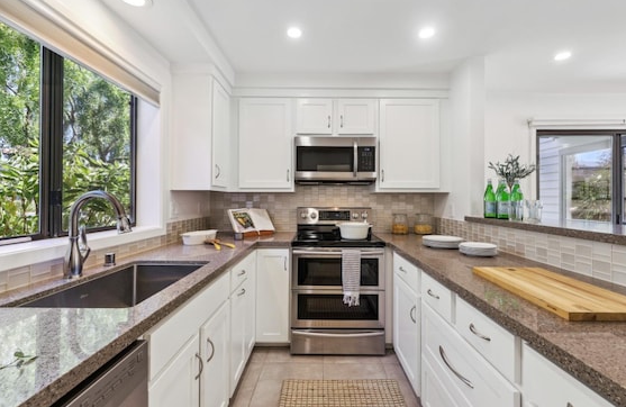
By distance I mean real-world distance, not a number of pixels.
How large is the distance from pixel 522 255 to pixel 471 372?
0.93 metres

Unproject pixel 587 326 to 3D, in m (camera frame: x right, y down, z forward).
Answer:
(0.73, 0.33, 0.78)

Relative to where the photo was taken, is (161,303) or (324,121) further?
(324,121)

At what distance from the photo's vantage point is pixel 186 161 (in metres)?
2.38

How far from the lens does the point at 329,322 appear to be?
7.73 feet

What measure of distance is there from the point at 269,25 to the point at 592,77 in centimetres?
298

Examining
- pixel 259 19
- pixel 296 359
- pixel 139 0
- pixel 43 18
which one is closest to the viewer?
pixel 43 18

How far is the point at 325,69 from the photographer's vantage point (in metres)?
2.68

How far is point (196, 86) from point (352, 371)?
7.93ft

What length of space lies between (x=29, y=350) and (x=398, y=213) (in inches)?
112

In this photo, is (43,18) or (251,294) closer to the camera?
(43,18)

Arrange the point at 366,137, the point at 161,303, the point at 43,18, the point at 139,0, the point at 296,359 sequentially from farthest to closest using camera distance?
1. the point at 366,137
2. the point at 296,359
3. the point at 139,0
4. the point at 43,18
5. the point at 161,303

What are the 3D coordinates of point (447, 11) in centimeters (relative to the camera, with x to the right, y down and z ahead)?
(82, -115, 183)

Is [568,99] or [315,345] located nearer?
[315,345]

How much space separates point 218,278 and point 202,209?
5.24 ft

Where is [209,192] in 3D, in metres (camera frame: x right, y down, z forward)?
(-1.06, -0.11, 3.15)

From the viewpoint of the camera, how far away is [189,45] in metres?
2.05

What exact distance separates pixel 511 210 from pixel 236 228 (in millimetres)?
2061

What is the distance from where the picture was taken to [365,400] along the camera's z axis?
1806 millimetres

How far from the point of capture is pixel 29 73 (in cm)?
138

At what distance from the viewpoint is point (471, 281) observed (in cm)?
124

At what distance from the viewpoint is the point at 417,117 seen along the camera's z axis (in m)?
2.78

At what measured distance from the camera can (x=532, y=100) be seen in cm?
328
